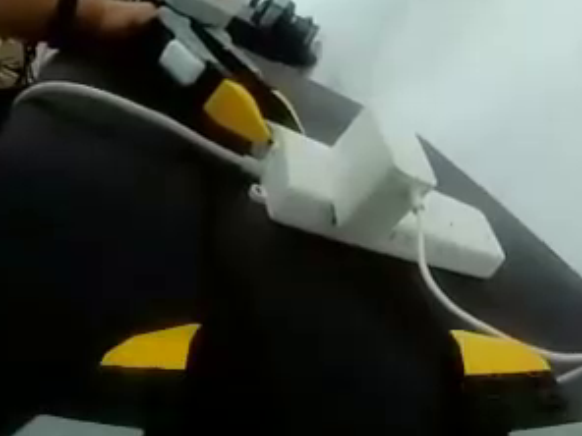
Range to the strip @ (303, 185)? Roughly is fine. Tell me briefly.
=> Measured from the camera, the strip @ (303, 185) is 23 cm away.
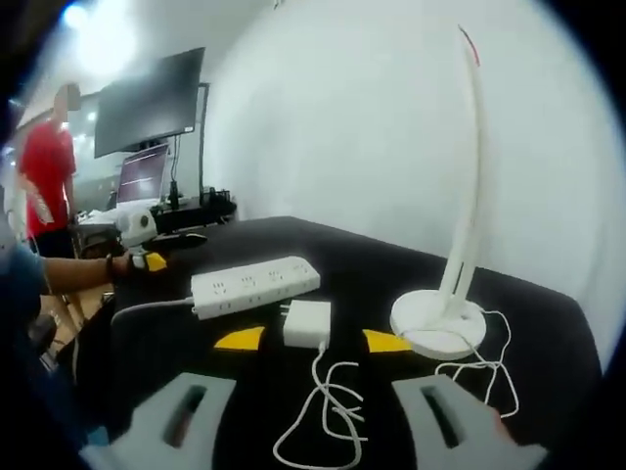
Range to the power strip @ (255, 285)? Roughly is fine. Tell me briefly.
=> Measured from the camera, the power strip @ (255, 285) is 29 cm away.
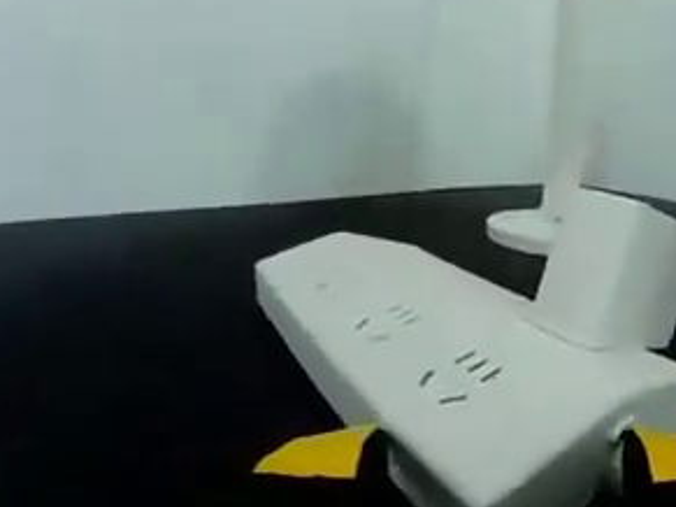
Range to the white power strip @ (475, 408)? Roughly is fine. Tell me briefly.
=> Measured from the camera, the white power strip @ (475, 408) is 13 cm away.
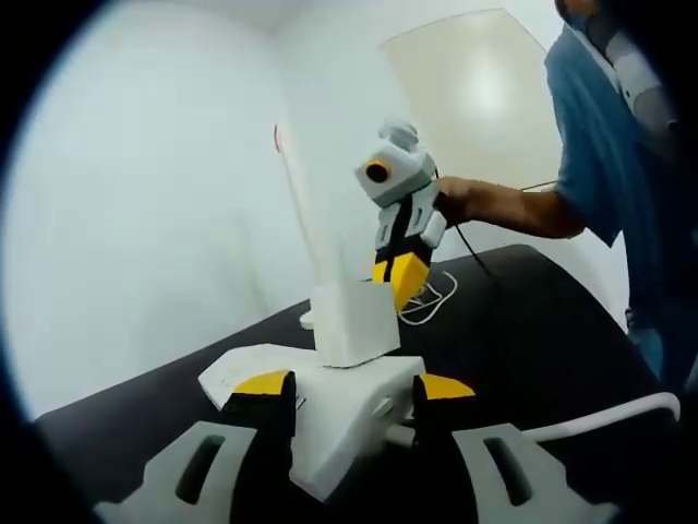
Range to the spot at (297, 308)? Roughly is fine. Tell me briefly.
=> Measured from the camera, the spot at (297, 308) is 65 cm away.
